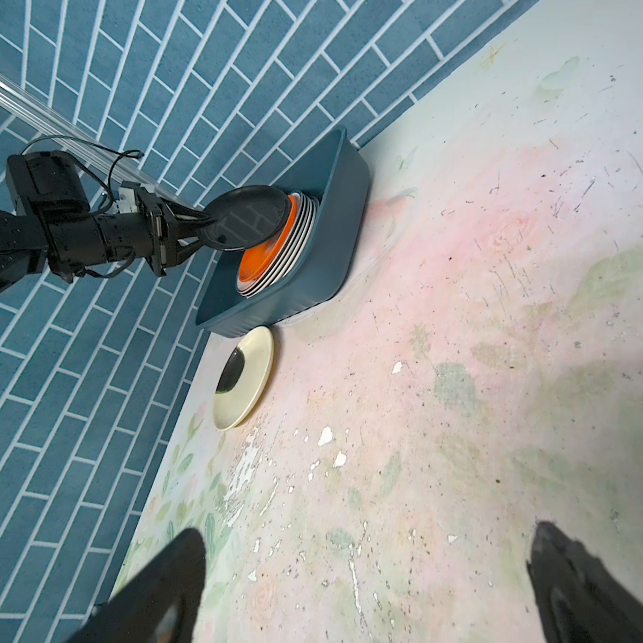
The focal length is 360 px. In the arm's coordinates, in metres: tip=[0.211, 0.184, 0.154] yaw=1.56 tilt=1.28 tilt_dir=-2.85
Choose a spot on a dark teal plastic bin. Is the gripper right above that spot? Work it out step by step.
Dark teal plastic bin: pixel (347, 181)
Spot straight below the gripper: (573, 592)
Offset right in the picture ≈ -0.102 m
Offset up in the picture ≈ 0.416 m
Picture right, in the arm's axes = (cos(yaw), sin(yaw)) = (cos(1.56), sin(1.56)) = (0.011, 1.000)
Picture up, in the arm's axes = (-sin(yaw), cos(yaw)) = (-1.000, 0.011)
Move = offset right × picture right + offset up × picture up = -0.102 × (0.011, 1.000) + 0.416 × (-1.000, 0.011) = (-0.417, -0.097) m
Goal = tip + move = (0.211, 0.184) + (-0.417, -0.097) = (-0.206, 0.087) m
Distance to move = √((-0.417)² + (-0.097)²) = 0.428 m
Lined up (within 0.02 m)? 0.428 ≥ 0.02, so no
